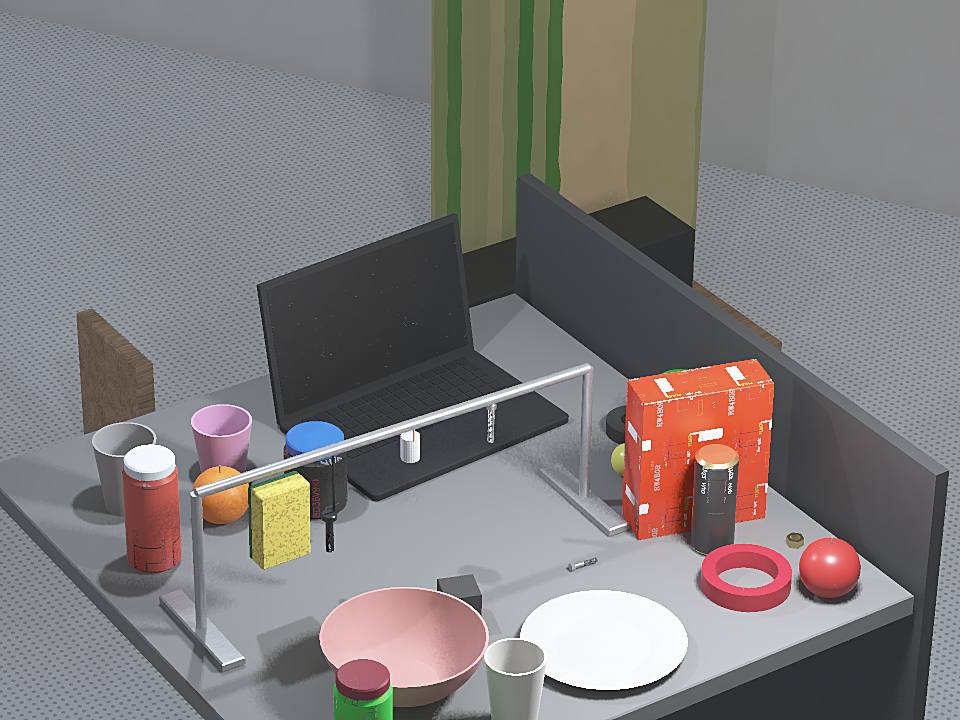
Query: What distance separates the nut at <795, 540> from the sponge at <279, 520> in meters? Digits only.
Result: 0.66
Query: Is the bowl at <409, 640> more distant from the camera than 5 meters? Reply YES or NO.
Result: NO.
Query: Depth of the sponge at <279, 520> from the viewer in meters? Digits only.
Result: 3.83
